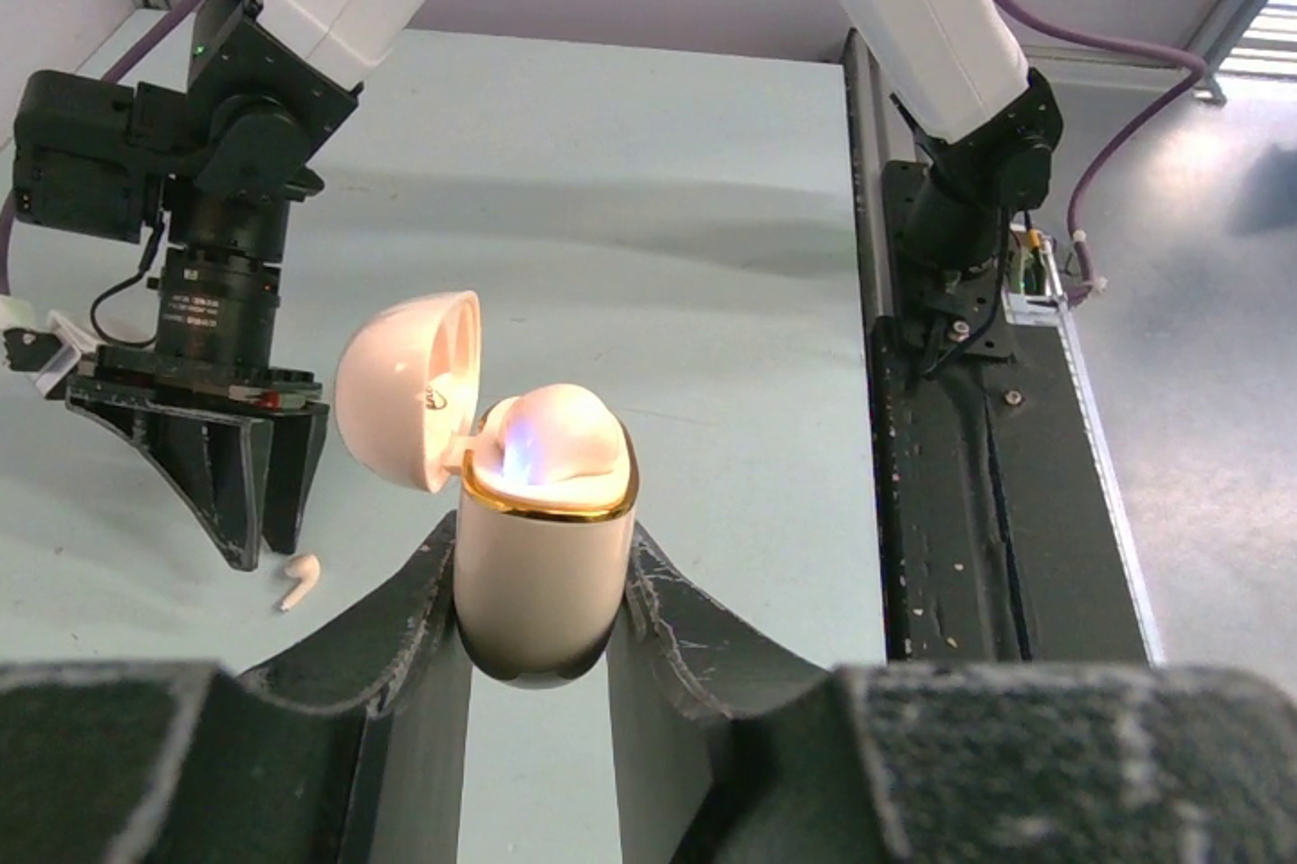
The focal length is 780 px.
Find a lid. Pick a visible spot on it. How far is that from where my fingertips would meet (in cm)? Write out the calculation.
Where the fingertips would meet: at (545, 531), depth ≈ 14.9 cm
Lid: at (406, 368), depth ≈ 8.9 cm
Ahead = object depth - fingertip depth = 8.9 - 14.9 = -6.0 cm
Right of the fingertips ≈ -1.5 cm
Down from the fingertips ≈ -2.6 cm
Total distance = √(ahead² + right² + down²) = √((-6.0)² + (-1.5)² + (-2.6)²) = 6.7 cm
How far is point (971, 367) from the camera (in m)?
0.498
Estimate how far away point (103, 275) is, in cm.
56.3
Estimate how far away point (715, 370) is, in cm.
50.6
